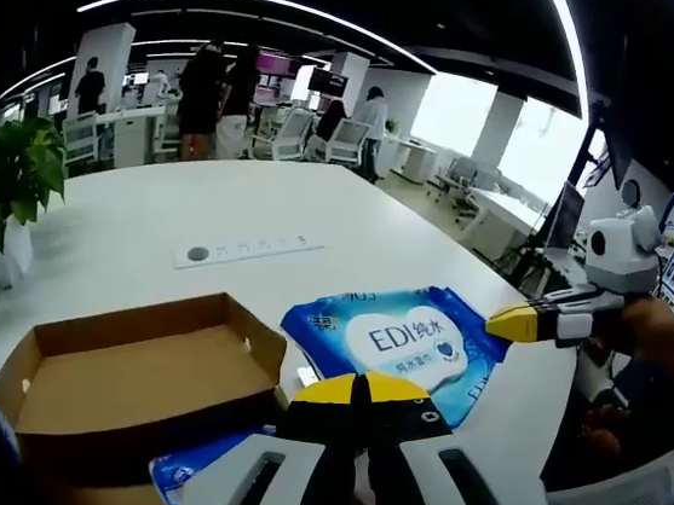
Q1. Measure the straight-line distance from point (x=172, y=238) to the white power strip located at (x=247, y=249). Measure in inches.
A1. 6.2 in.

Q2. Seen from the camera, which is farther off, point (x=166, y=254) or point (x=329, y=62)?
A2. Point (x=329, y=62).

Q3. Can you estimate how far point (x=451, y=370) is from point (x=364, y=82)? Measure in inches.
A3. 300.5 in.

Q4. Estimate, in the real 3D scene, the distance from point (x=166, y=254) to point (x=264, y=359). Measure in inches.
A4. 12.4 in.

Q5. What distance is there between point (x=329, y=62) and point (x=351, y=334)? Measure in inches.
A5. 305.7 in.

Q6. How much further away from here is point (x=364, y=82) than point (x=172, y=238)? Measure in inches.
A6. 220.2 in.

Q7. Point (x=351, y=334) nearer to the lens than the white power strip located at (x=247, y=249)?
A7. Yes.

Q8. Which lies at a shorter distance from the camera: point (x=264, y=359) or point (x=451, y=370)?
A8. Point (x=451, y=370).

